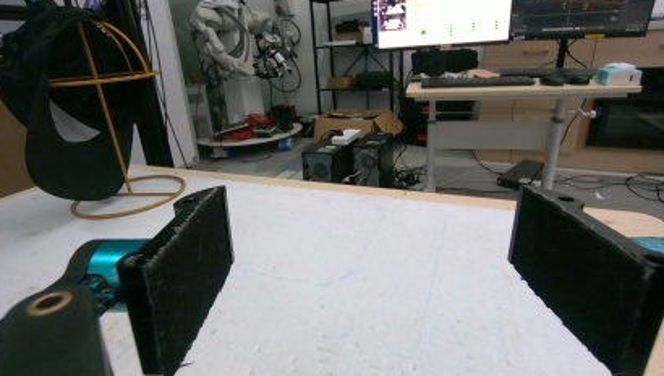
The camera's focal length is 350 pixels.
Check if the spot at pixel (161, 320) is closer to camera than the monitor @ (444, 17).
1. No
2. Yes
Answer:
2. Yes
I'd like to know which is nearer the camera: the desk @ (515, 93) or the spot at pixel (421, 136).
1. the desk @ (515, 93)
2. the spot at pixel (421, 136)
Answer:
1. the desk @ (515, 93)
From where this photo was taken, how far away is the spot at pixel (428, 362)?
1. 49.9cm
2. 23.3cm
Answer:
2. 23.3cm
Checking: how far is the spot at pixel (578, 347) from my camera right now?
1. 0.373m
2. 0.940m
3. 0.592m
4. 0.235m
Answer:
4. 0.235m
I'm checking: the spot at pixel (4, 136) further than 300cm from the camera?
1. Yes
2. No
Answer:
2. No
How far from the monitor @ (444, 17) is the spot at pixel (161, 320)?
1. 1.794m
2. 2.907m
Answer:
1. 1.794m
